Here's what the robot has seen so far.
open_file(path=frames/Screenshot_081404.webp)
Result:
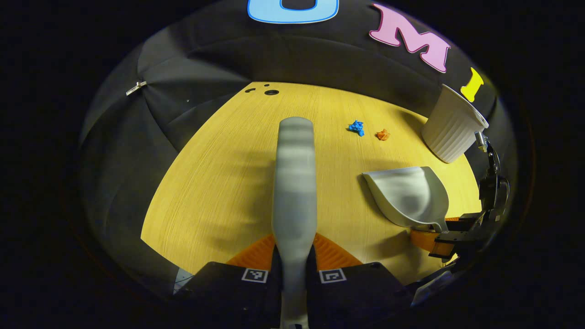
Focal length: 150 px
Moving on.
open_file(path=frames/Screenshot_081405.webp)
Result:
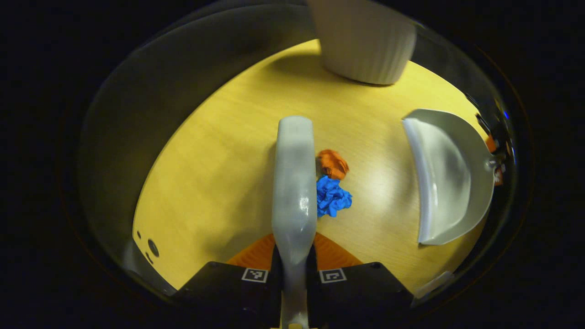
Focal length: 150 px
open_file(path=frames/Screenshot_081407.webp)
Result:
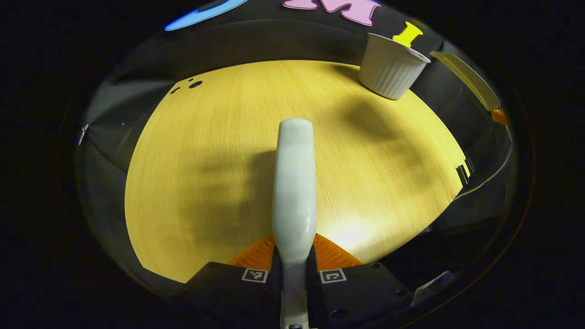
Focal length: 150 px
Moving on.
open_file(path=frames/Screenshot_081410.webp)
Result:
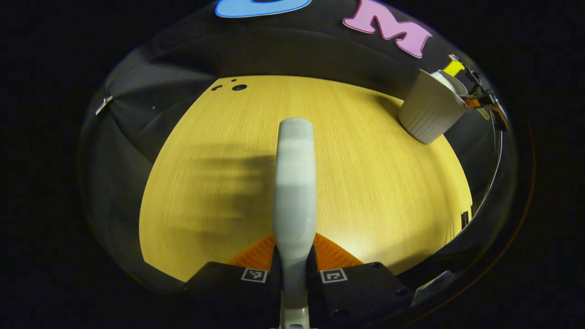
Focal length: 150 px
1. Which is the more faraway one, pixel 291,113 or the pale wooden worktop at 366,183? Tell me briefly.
Pixel 291,113.
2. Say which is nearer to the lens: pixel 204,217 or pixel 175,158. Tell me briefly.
Pixel 204,217 is in front.
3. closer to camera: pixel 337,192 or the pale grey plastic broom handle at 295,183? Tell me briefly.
Closer: the pale grey plastic broom handle at 295,183
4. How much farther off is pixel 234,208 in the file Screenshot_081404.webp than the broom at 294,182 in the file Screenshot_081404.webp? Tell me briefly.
Around 10.8cm, I think.
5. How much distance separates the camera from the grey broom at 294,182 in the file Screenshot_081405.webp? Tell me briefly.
Roughly 11.4cm from the viewpoint.
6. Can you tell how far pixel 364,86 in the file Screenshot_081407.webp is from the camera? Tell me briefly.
Depth: 37.4cm.
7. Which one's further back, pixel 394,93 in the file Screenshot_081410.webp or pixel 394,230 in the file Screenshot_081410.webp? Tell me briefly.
Pixel 394,93 in the file Screenshot_081410.webp.
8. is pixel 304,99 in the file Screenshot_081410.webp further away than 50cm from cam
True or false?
false
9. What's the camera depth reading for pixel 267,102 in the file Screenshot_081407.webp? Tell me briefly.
Somewhere near 29.2cm.
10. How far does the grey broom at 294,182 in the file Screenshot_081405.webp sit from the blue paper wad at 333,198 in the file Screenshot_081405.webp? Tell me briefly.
roughly 5.1cm
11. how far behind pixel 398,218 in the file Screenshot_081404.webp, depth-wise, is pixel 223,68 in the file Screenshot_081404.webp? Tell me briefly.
The gap is 24.8cm.
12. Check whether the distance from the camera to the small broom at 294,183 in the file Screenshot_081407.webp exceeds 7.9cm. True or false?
true
